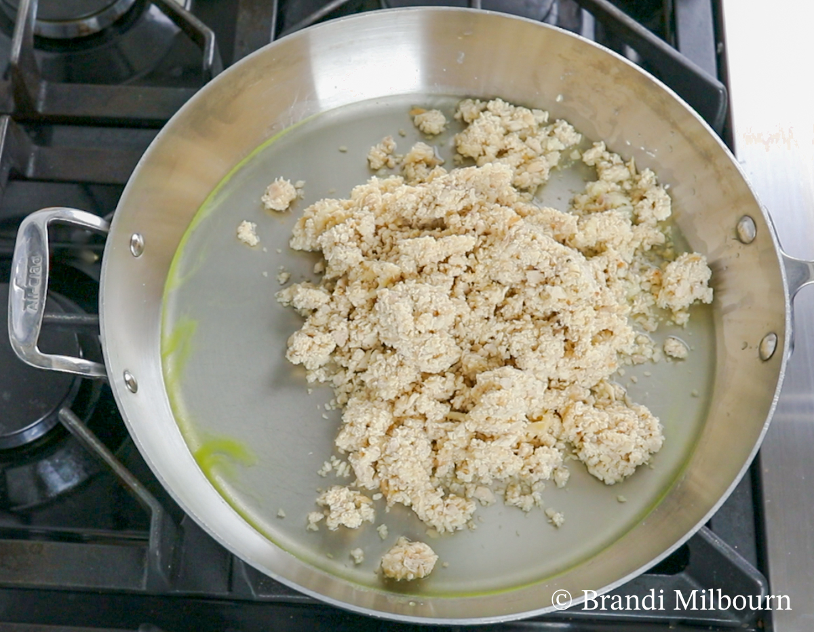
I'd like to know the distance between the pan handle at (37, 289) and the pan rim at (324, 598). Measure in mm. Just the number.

200

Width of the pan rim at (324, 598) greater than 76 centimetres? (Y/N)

N

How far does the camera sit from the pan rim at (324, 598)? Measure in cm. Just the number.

51.2

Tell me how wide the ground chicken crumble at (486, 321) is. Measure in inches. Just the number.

8.5

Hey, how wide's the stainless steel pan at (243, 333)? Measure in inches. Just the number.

12.8

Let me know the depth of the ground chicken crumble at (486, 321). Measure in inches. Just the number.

22.5

